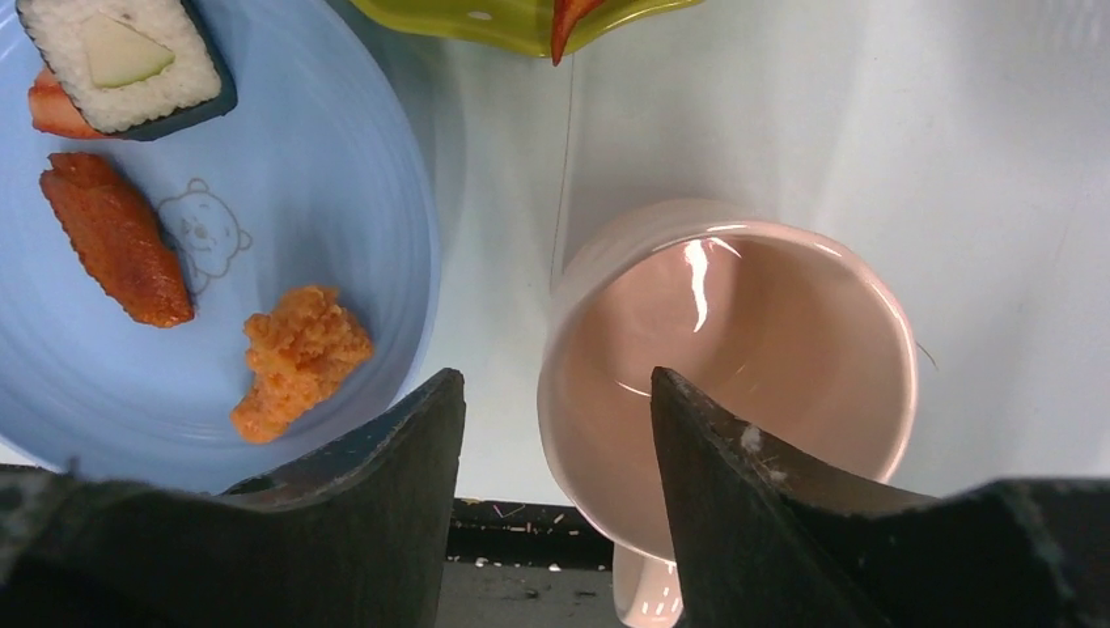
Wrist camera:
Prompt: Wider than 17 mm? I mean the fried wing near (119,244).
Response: yep

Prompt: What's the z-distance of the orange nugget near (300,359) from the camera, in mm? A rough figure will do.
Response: 182 mm

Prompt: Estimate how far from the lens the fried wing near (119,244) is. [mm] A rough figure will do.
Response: 192 mm

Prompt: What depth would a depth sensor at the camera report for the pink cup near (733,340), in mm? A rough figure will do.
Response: 210 mm

